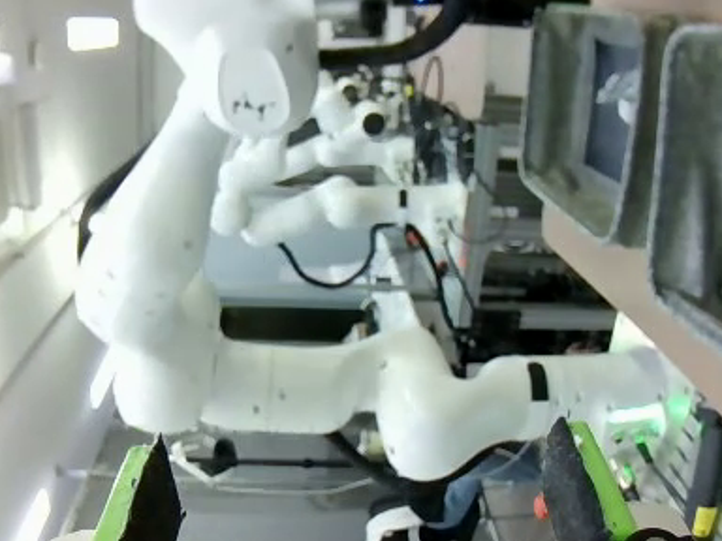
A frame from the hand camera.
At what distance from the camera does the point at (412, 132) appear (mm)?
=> 2473 millimetres
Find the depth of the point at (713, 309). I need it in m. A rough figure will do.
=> 0.51 metres
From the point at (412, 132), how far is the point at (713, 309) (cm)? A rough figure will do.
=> 204 centimetres
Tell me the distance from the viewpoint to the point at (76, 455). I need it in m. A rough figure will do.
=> 3.85 metres
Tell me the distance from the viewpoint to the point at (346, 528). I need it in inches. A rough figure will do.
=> 154 inches
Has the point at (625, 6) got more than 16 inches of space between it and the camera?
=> yep
